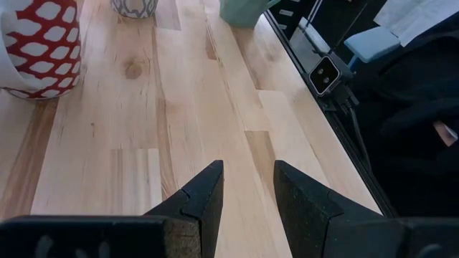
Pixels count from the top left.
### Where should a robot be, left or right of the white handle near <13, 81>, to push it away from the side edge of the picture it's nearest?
left

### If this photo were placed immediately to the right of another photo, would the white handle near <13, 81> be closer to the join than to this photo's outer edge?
yes

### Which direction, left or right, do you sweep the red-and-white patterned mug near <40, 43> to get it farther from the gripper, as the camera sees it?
left

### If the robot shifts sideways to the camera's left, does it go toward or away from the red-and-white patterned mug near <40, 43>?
toward

